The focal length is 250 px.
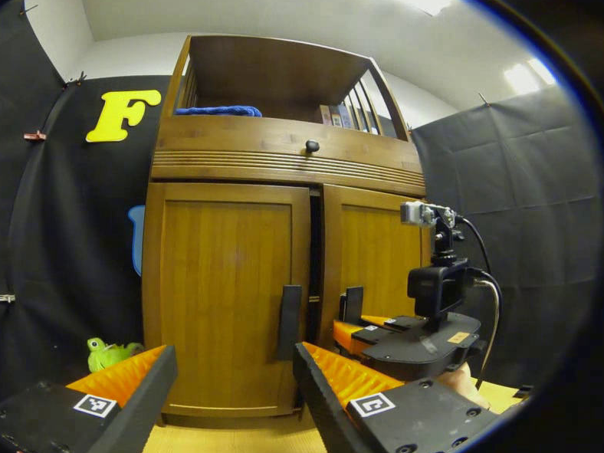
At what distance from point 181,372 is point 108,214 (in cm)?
67.5

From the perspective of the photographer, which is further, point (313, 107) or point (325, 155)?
point (313, 107)

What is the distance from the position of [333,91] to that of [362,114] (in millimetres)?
175

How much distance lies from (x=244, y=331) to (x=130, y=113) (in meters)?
1.026

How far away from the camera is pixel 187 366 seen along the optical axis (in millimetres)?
325

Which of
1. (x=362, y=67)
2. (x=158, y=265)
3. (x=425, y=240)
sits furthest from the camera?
(x=362, y=67)

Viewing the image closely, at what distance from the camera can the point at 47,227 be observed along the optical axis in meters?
0.513

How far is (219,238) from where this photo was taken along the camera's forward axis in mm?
370

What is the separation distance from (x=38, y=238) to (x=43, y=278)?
17.2 centimetres

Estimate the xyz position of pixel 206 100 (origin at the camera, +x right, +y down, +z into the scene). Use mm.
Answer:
(-338, -579, 801)

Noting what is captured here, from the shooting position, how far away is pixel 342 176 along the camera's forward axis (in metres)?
0.449

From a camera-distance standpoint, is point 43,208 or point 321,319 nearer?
point 321,319

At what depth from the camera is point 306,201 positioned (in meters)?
0.419

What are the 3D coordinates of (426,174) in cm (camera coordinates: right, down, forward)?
(77.9, -34.6, 133.0)

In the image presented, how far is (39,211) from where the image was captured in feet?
1.622

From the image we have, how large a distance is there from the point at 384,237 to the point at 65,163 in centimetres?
107.2

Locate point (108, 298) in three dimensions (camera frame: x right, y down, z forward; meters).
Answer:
(-0.649, 0.292, 0.616)

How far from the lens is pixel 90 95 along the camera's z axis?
0.651 meters

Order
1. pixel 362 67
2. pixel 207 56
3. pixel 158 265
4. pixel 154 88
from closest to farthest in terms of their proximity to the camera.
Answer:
pixel 158 265 < pixel 207 56 < pixel 362 67 < pixel 154 88

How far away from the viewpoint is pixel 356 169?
1.519 ft

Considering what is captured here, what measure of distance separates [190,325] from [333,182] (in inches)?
14.73

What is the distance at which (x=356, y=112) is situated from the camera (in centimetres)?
83.1

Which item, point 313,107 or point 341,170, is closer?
point 341,170
